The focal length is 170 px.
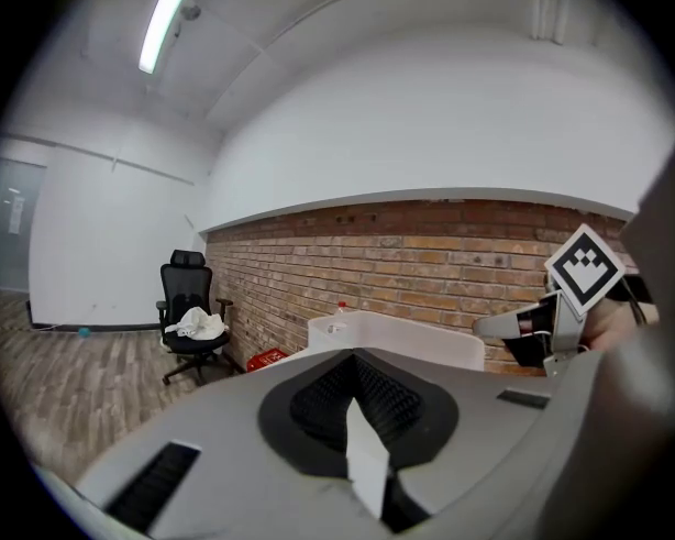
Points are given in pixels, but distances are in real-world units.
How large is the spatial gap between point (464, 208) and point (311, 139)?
0.896 metres

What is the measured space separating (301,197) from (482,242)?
2.770 ft

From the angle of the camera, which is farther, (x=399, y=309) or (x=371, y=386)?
(x=399, y=309)

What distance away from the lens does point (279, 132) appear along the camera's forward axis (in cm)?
102.8

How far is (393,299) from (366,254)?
0.770ft

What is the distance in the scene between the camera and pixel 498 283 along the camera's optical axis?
0.453 meters

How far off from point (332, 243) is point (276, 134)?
1055 millimetres

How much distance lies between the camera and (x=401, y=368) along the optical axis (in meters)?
0.075

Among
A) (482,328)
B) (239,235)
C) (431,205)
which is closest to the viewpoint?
(482,328)

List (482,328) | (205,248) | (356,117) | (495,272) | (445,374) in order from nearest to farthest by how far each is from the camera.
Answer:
(445,374) → (482,328) → (495,272) → (356,117) → (205,248)

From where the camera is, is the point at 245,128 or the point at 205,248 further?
the point at 205,248

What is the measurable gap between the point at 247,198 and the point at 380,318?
1289 millimetres

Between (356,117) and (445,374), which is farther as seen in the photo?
(356,117)

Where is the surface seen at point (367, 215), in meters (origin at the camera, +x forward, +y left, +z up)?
(0.755, -0.143, 0.263)

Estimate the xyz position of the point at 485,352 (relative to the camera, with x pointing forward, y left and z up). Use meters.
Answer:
(0.454, -0.552, -0.318)

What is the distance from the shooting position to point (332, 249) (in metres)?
0.852

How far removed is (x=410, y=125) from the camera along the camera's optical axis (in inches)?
20.31

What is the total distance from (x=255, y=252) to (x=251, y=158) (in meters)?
0.863

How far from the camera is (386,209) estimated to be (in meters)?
0.706

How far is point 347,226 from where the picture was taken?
811 millimetres

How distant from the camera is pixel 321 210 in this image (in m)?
0.910

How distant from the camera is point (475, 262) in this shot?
1.655ft

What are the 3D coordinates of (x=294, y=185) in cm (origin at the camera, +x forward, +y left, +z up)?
(85.8, 24.8, 47.7)
